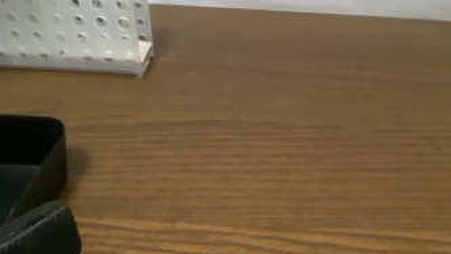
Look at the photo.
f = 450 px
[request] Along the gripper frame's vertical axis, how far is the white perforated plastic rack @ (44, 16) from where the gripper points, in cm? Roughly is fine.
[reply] 6 down
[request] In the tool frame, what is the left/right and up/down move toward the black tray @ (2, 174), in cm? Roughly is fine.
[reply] 22 to the left; 14 down
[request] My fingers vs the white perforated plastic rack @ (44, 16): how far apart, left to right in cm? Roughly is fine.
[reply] 25 to the left
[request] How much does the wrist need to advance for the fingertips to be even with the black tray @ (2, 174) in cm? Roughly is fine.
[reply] 19
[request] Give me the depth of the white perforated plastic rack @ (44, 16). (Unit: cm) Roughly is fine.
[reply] 43
